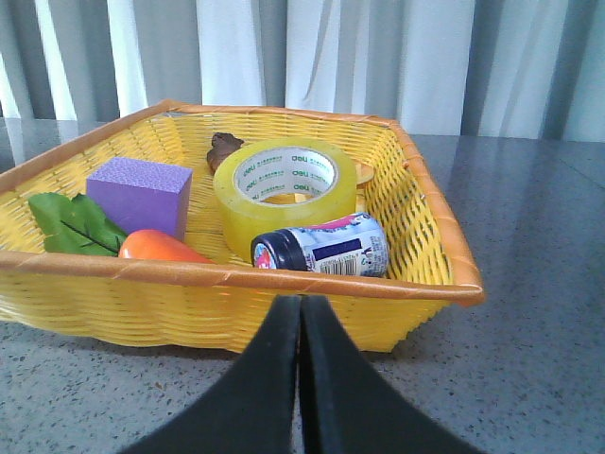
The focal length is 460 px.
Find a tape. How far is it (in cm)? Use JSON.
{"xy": [266, 169], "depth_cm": 40.2}
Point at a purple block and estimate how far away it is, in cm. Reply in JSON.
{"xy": [142, 194], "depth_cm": 31.7}
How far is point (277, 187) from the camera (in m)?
0.419
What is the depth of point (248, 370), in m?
0.078
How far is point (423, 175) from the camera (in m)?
0.375
